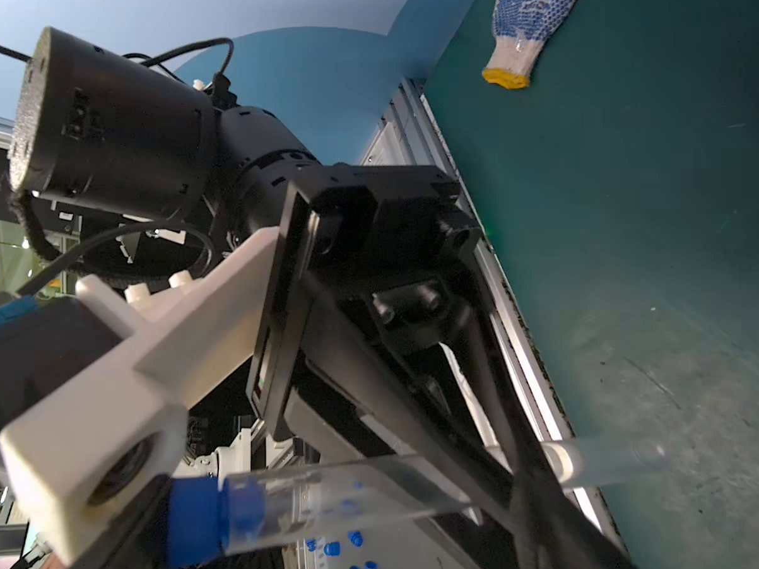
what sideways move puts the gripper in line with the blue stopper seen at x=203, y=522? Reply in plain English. For the fingers to line up with the blue stopper seen at x=203, y=522, the hand should shift 3 cm to the left.
